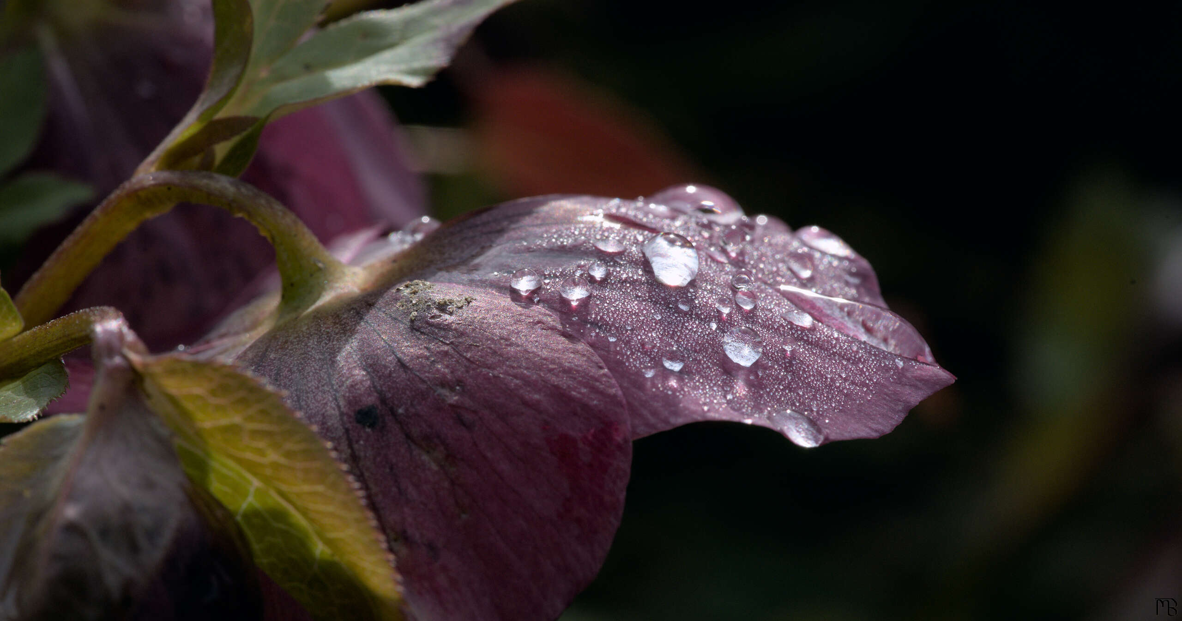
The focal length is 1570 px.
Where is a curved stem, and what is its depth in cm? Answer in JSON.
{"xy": [161, 199], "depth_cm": 9.6}
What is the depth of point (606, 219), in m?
0.10
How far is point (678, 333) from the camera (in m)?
0.09
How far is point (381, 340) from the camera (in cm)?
9.4
